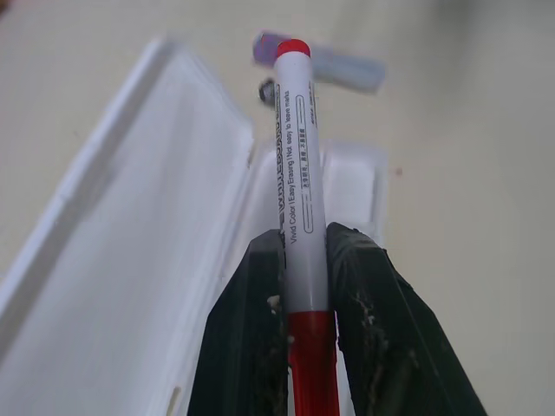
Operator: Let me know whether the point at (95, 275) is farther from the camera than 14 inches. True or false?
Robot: False.
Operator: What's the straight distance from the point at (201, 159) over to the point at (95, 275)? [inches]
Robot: 3.4 inches.
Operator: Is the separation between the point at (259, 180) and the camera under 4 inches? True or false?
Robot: False.
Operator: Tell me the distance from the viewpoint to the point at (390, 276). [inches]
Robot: 2.8 inches.
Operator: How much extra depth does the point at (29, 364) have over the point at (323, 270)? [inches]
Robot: 1.4 inches.
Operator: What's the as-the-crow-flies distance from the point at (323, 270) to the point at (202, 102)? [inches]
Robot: 6.0 inches.
